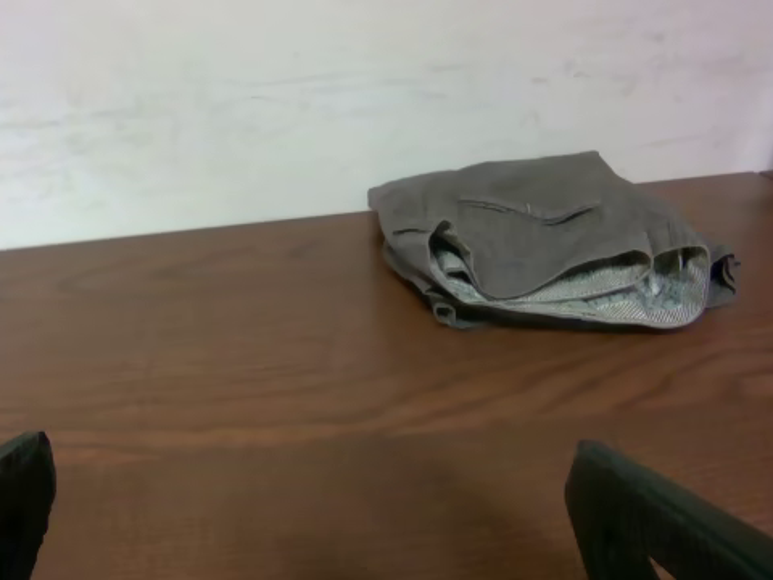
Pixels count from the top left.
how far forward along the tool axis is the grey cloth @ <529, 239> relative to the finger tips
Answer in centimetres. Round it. Roughly 34 cm
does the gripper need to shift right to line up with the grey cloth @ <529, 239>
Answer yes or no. Yes
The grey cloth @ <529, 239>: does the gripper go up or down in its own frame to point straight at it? Down
